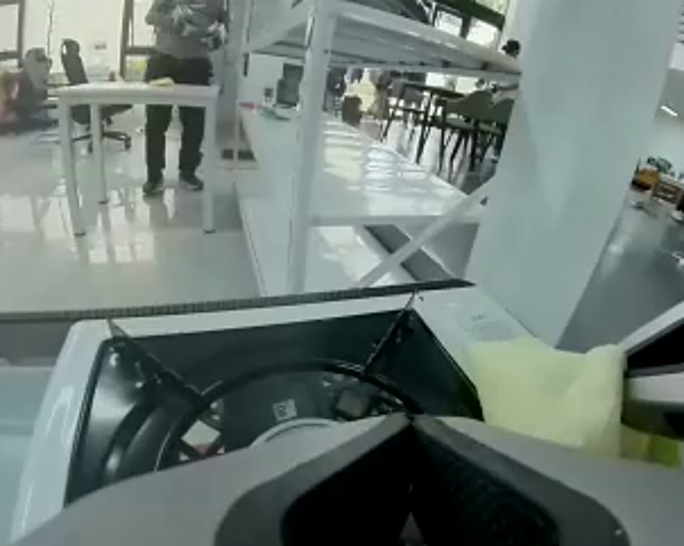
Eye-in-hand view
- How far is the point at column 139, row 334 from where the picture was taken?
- Depth: 20.8 cm.
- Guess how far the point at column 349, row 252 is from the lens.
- Around 159.1 cm.
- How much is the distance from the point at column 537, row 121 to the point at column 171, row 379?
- I'd say 74.1 cm.
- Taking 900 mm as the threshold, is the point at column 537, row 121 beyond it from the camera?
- nope
